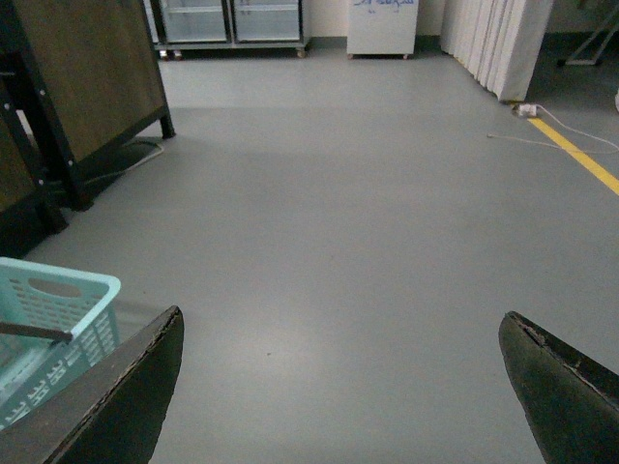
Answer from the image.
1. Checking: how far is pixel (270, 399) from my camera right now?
Its depth is about 65.4 cm.
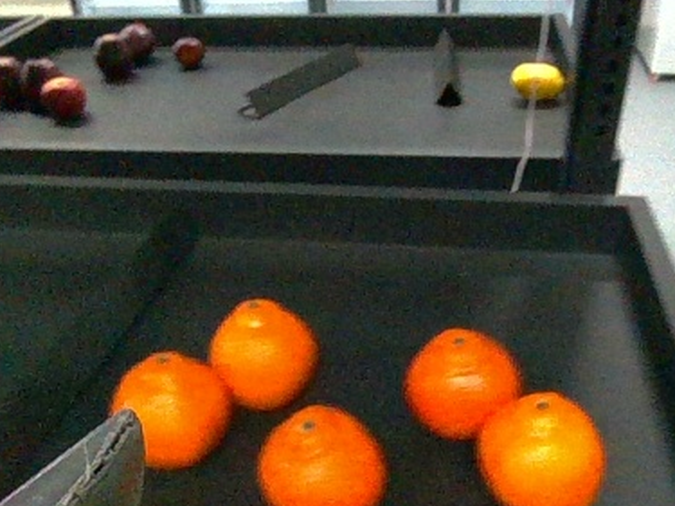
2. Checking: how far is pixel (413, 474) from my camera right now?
Its depth is about 59.3 cm.
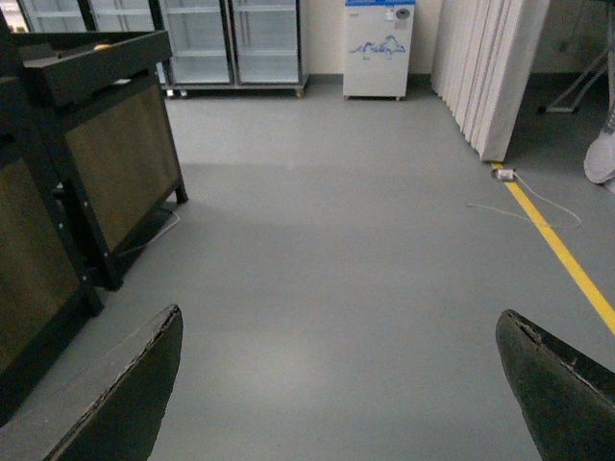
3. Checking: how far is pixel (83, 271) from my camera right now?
Its depth is about 112.7 cm.
